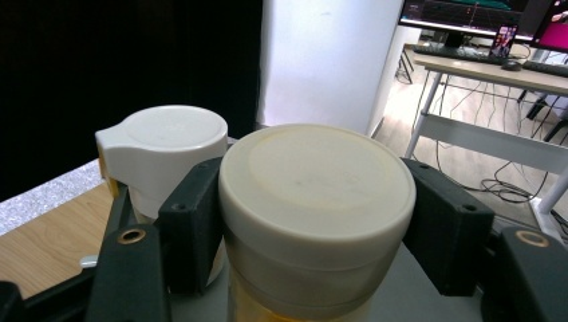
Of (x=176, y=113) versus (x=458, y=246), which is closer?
(x=458, y=246)

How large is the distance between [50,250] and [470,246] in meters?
0.457

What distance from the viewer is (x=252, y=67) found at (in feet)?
4.751

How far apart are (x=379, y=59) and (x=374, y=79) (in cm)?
11.5

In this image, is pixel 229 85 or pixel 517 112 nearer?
pixel 229 85

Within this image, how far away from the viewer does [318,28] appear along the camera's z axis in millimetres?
1707

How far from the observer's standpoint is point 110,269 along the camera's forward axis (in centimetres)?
5.4

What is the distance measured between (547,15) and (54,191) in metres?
2.458

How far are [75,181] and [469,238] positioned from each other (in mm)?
1712

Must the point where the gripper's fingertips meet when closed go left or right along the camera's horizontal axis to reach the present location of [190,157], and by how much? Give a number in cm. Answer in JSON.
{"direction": "left", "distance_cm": 5.0}

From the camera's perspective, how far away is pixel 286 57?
6.038 feet

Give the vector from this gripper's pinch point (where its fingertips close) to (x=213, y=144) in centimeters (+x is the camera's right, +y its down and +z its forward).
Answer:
(-4.3, -1.5, 2.8)

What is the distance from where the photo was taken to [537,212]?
1673mm

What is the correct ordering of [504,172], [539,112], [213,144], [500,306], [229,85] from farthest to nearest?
[539,112]
[504,172]
[229,85]
[213,144]
[500,306]

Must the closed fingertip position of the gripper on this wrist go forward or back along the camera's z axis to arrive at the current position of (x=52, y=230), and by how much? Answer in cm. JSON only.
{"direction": "forward", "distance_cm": 27.7}

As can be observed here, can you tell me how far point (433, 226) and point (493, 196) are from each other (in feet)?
7.079

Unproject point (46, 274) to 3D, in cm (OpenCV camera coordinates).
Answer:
(-27.4, 13.1, 33.4)

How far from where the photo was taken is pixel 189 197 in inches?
2.78

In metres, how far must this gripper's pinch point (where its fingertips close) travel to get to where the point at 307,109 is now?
1.873

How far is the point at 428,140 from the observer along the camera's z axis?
91.90 inches

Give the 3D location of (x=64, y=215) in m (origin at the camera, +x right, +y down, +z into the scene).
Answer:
(-0.314, 0.078, 0.415)

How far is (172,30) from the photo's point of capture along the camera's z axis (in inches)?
51.04

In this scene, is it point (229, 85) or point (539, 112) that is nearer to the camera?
point (229, 85)

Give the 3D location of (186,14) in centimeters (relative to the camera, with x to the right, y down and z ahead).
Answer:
(-44.5, -67.4, 133.0)

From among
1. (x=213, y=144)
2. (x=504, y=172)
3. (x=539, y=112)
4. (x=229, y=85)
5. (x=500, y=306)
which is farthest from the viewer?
(x=539, y=112)

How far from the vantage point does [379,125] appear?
2.503m

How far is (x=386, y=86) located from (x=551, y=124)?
1.809m
